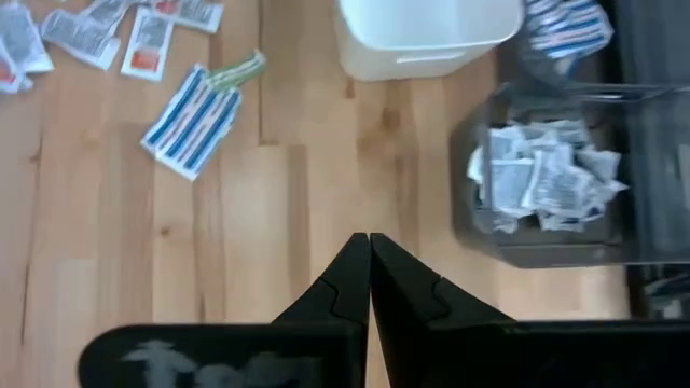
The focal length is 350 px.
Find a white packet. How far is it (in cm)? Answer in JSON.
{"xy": [152, 31], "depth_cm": 30.4}
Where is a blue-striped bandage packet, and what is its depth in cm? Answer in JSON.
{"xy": [183, 138], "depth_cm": 30.2}
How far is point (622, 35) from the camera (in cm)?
34.7
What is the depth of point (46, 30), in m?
0.29
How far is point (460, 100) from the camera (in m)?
0.34
